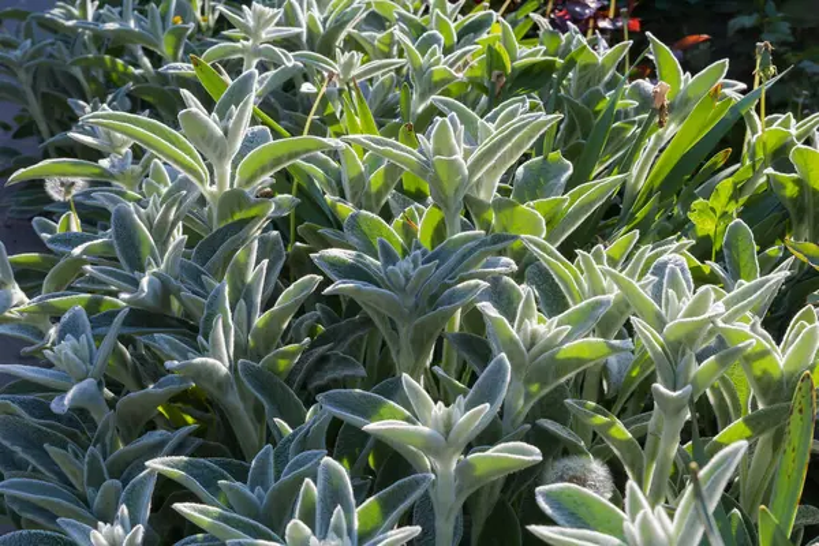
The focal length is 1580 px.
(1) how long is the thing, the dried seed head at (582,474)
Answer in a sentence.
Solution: I'd say 1.8 inches.
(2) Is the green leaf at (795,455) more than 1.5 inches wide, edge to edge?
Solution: No
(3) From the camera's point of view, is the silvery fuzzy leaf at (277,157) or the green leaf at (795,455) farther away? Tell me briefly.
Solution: The silvery fuzzy leaf, by depth.
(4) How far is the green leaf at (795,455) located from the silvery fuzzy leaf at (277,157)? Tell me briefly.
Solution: Around 17.9 inches, point to point.
